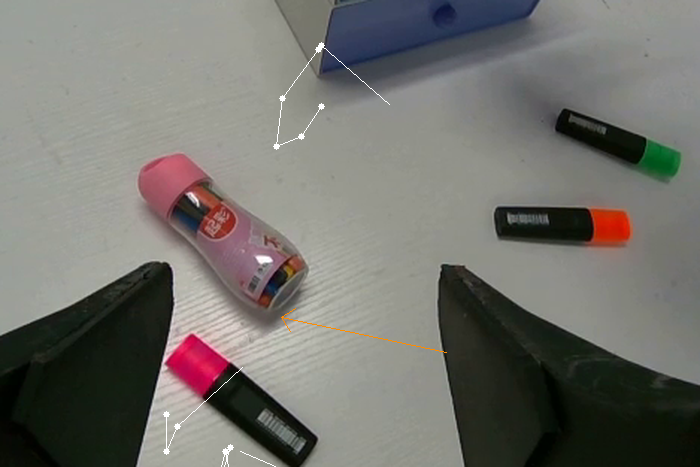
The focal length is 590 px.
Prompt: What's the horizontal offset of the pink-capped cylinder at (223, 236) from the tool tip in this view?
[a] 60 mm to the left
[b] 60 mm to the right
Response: a

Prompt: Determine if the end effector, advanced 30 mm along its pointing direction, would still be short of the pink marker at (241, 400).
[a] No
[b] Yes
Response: b

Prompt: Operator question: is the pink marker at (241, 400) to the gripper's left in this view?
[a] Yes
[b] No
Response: a

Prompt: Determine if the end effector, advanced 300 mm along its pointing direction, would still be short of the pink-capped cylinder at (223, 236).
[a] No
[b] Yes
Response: a

